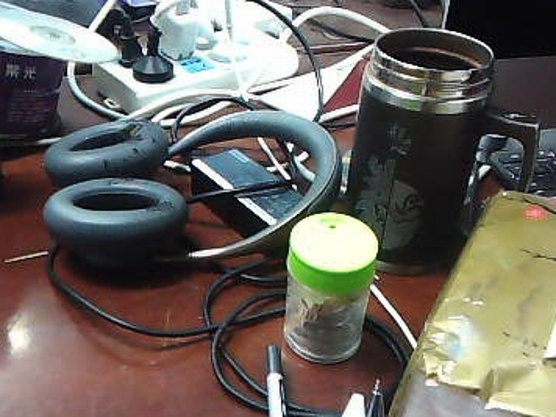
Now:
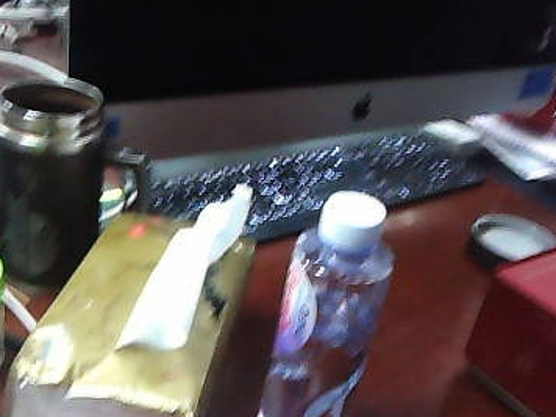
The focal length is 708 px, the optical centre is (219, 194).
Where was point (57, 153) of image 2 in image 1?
[433, 114]
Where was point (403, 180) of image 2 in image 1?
out of view
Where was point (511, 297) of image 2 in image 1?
out of view
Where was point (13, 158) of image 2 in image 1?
[382, 118]
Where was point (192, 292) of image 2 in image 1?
out of view
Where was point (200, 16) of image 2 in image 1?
out of view
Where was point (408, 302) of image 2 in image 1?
out of view
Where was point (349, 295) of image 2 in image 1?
out of view
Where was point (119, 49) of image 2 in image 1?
out of view
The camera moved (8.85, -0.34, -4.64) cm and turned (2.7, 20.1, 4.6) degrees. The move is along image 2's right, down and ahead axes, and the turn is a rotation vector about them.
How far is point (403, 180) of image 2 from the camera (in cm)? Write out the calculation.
In image 1: out of view, so can't triangulate
Estimated depth ≈ 82.8 cm
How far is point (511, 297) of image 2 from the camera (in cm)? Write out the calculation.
In image 1: out of view, so can't triangulate
Estimated depth ≈ 50.7 cm
